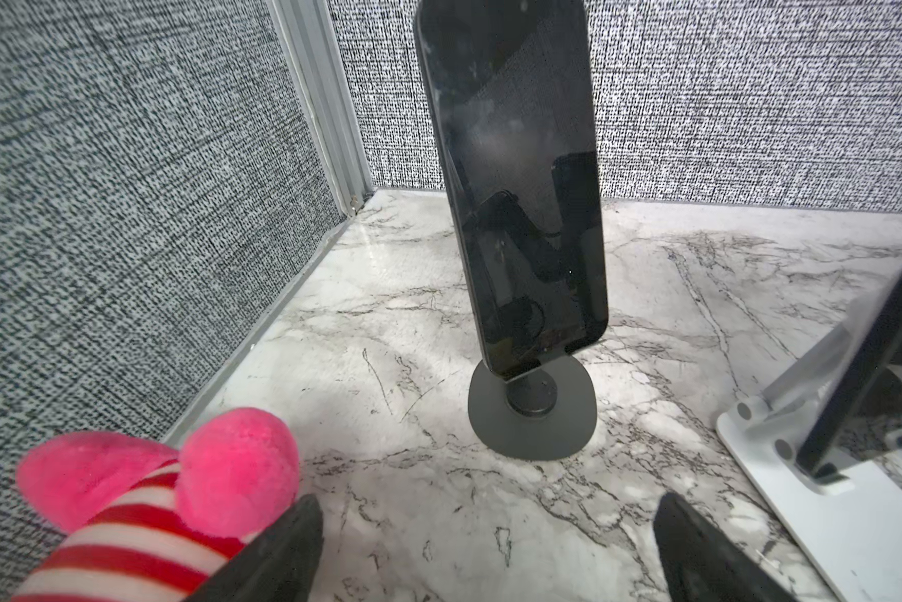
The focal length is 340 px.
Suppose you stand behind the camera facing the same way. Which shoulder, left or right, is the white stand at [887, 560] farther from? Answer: left
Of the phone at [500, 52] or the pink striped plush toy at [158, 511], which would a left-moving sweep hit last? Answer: the pink striped plush toy
